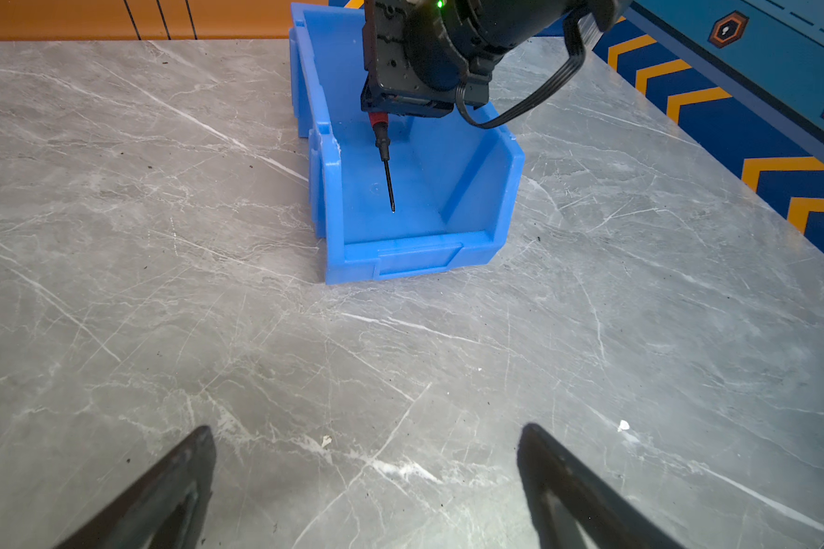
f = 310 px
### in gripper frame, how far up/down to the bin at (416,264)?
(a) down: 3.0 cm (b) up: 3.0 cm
(a) down: 3.0 cm

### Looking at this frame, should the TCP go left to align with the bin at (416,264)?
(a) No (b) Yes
(a) No

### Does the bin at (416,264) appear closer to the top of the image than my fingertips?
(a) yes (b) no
(a) yes

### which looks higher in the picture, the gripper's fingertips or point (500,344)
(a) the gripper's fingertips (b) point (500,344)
(b) point (500,344)

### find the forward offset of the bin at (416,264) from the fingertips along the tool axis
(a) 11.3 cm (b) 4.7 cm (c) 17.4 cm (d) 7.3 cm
(c) 17.4 cm

